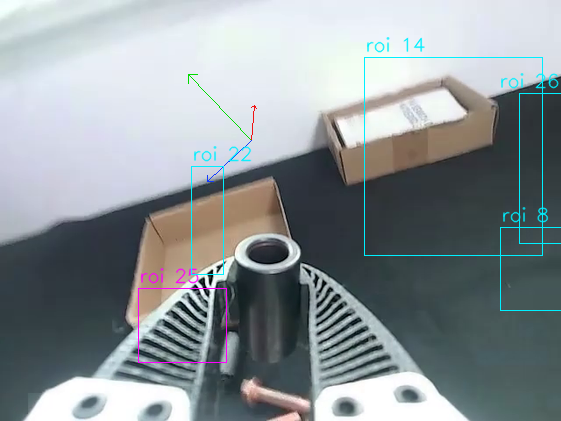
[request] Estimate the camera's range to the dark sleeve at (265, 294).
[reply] about 0.12 metres
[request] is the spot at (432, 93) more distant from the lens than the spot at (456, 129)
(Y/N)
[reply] Y
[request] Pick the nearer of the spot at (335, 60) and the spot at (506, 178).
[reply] the spot at (506, 178)
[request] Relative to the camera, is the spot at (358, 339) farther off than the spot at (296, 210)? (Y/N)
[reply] N
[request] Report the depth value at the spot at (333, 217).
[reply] about 0.46 metres
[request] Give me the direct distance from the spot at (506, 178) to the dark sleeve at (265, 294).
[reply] about 0.41 metres
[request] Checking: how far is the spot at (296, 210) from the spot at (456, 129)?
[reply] about 0.21 metres
